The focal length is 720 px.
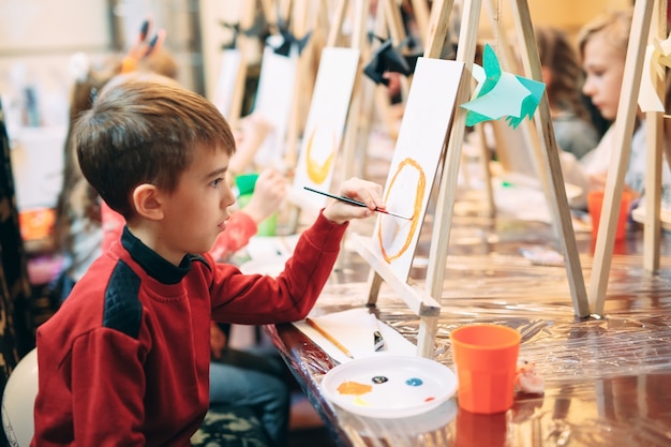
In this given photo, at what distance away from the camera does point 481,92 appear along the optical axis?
1143 millimetres

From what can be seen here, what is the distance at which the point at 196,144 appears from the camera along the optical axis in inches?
42.6

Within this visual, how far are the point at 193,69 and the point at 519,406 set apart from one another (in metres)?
3.14

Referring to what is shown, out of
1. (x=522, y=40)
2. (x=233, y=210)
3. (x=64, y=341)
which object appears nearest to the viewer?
(x=64, y=341)

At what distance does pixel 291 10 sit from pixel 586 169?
1.21 meters

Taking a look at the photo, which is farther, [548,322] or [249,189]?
[249,189]

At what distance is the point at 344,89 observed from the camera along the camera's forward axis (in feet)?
5.68

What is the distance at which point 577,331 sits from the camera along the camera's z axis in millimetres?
1291

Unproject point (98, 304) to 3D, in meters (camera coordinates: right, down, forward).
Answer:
(-0.34, 0.12, 1.02)

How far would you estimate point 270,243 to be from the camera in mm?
1982

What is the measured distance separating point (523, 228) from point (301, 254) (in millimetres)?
940

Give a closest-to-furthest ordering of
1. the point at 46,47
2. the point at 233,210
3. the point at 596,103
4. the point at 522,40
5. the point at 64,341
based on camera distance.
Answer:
1. the point at 64,341
2. the point at 522,40
3. the point at 233,210
4. the point at 596,103
5. the point at 46,47

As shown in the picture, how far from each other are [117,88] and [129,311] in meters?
0.35

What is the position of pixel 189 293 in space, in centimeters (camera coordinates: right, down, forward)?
(-25, 12, 123)

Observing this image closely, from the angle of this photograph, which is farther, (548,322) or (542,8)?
(542,8)

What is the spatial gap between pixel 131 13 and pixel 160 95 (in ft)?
9.08

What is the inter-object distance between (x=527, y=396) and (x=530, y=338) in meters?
0.23

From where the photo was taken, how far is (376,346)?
4.08 feet

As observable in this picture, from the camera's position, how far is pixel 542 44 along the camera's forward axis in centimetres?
309

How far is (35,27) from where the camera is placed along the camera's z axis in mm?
3430

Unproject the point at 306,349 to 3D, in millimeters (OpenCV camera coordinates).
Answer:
(-52, 222, 1262)

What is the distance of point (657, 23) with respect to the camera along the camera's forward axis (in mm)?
1433

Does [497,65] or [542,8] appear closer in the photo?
[497,65]
